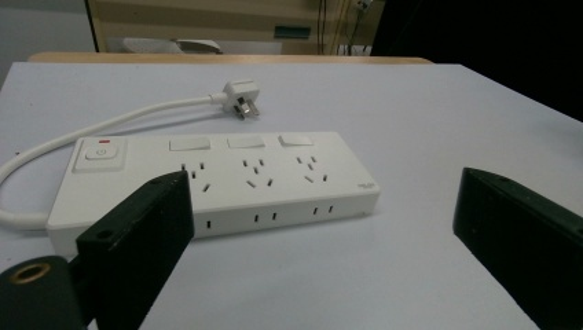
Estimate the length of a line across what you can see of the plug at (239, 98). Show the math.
True size ~ 4.0 cm
Endpoints: (239, 80), (241, 118)
Apparent size = sqrt((241 - 239)**2 + (118 - 80)**2) = 38 px
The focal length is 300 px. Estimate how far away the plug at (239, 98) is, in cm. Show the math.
Depth = focal length * true size / apparent size = 300 * 4.0 / 38 = 31.6 cm
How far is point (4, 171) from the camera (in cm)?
20.7
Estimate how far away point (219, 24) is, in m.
1.369
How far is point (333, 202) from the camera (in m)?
0.220
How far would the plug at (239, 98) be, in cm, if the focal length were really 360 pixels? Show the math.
Depth = focal length * true size / apparent size = 360 * 4.0 / 38 = 37.9 cm
